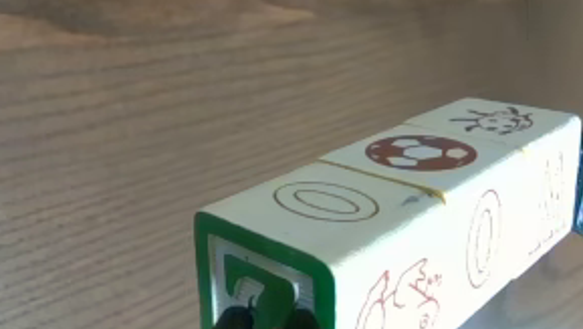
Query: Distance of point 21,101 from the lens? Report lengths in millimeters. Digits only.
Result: 182
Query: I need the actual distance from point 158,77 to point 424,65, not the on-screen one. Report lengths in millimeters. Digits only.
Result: 166
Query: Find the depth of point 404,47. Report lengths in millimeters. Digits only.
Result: 319
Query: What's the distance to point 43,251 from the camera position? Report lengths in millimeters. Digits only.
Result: 194
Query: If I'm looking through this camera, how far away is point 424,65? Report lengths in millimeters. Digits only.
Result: 335
